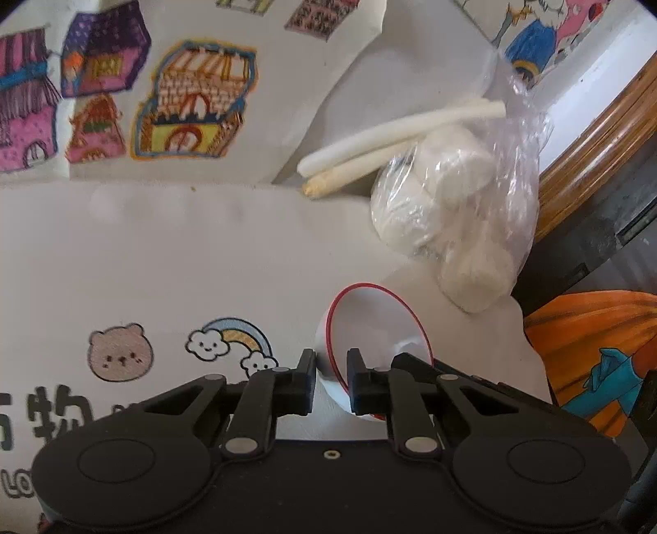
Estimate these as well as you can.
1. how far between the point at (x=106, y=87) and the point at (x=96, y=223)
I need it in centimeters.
The segment joining the point at (x=106, y=87) and the point at (x=96, y=223) has a length of 9.2 cm.
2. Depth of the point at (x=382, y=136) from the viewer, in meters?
Measured from the camera, the point at (x=382, y=136) is 0.270 m away.
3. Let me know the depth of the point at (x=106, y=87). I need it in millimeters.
The point at (x=106, y=87) is at a depth of 125 mm.
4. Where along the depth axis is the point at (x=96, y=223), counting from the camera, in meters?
The depth of the point at (x=96, y=223) is 0.157 m.
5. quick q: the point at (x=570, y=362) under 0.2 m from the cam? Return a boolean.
false
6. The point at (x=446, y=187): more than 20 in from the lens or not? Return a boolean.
false
